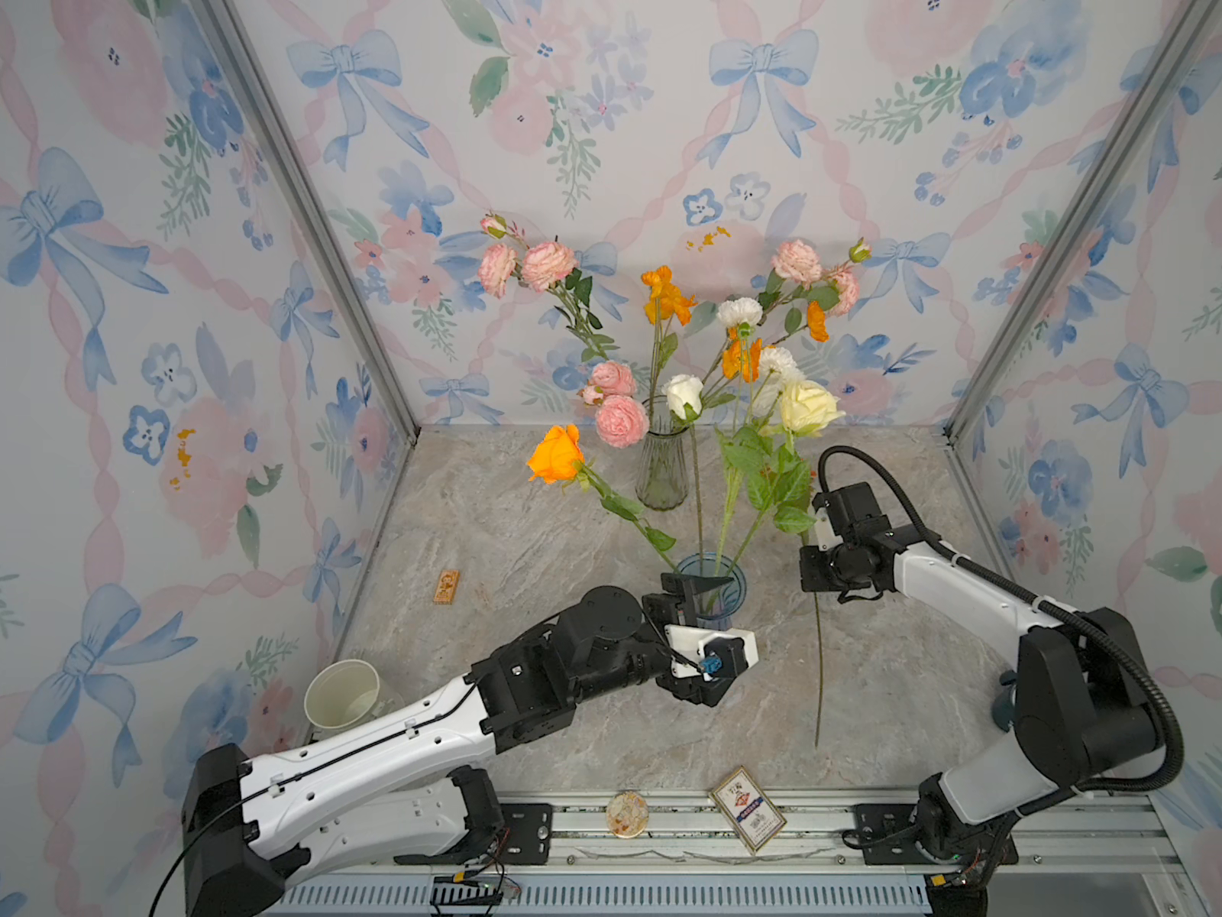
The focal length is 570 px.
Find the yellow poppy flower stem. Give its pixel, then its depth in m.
(664, 302), 0.863 m
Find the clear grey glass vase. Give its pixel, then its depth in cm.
(661, 473), 102.7 cm
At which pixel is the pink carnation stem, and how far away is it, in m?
(622, 419), 0.776 m
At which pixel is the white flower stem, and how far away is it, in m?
(766, 371), 0.769 m
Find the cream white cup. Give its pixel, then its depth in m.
(343, 687), 0.792 m
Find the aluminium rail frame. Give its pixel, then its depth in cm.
(835, 853), 74.6 cm
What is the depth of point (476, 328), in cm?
107.4
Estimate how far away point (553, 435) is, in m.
0.632
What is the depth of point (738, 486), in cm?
73.7
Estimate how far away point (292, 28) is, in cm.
72.7
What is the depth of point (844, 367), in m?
1.152
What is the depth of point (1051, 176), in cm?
86.5
